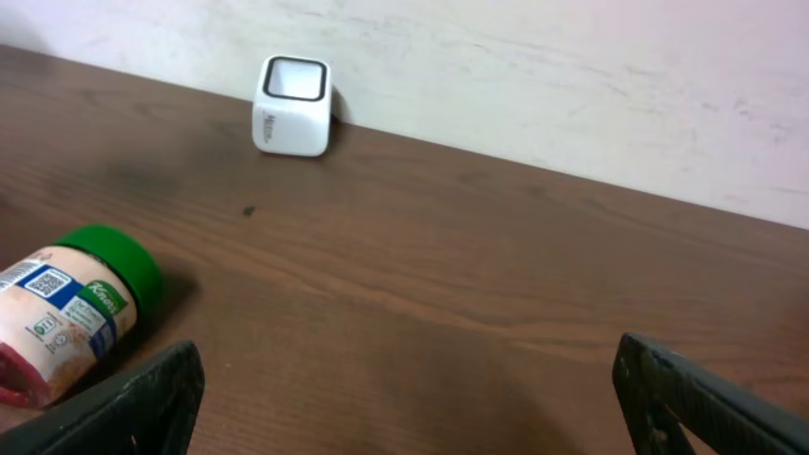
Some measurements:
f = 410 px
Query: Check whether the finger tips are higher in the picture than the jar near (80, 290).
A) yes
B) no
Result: B)
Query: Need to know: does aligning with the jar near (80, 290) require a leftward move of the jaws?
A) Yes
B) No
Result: A)
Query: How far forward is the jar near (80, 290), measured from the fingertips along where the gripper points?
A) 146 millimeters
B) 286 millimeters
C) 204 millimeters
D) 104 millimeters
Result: D)
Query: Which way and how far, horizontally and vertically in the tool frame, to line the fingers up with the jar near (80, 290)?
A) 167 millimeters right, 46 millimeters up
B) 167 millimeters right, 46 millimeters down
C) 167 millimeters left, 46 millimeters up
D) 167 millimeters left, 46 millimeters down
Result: D)
